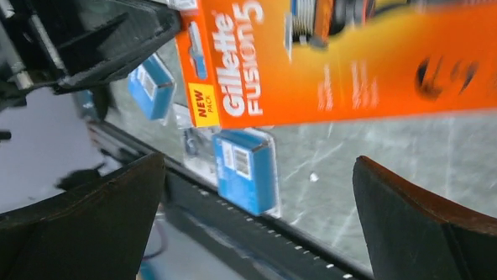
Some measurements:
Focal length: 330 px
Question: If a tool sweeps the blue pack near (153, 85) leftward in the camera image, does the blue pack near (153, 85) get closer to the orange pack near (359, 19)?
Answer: no

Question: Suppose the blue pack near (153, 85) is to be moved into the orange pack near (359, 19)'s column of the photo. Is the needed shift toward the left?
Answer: no

